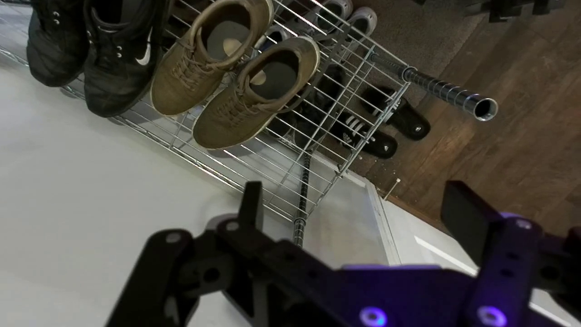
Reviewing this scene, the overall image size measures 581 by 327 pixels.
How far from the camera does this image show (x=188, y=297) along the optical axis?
0.371 feet

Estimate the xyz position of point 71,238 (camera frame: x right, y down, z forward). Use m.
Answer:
(-0.317, 0.105, 0.479)

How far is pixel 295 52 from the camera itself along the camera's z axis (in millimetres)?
586

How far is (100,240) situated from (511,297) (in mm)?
548

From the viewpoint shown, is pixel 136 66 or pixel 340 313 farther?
pixel 136 66

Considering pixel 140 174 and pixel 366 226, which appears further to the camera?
pixel 366 226

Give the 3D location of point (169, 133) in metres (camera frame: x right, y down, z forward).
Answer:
(-0.301, -0.078, 0.817)

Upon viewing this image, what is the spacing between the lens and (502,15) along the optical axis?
0.471 meters

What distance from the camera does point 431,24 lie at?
128.7cm

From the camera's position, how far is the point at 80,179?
582 millimetres

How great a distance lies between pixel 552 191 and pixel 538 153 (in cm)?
21.1

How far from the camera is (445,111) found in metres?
1.414

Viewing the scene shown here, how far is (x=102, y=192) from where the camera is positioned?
0.581 m

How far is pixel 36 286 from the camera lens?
1.322ft

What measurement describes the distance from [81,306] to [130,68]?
1.446 feet

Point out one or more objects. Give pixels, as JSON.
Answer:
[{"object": "wire rack", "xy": [336, 114]}]

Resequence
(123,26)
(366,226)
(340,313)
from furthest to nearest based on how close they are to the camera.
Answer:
(366,226), (123,26), (340,313)

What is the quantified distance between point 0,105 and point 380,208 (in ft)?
3.936
